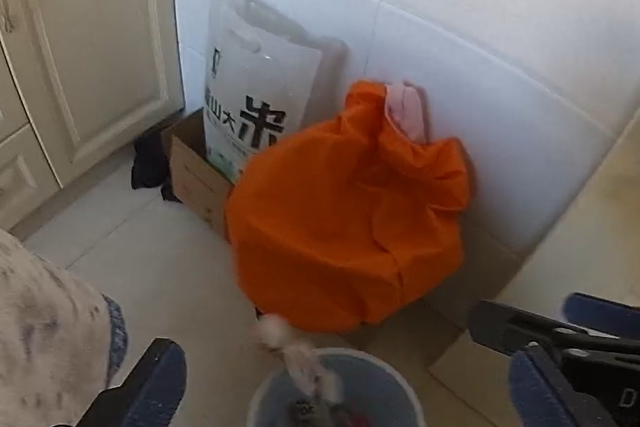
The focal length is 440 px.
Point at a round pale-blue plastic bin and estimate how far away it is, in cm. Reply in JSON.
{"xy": [376, 391], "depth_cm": 62.9}
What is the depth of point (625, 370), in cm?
10.2
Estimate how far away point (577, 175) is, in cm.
52.6
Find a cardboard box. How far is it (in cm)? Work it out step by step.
Pixel: (202, 189)
Endpoints: (177, 123), (223, 237)
Span in the image = √((223 − 177)² + (237 − 123)²) = 123 px
True span ≈ 27.3 cm
Depth = focal length × true span / span in the image = 440 × 27.3 / 123 = 97.7 cm
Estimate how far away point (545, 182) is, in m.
0.57
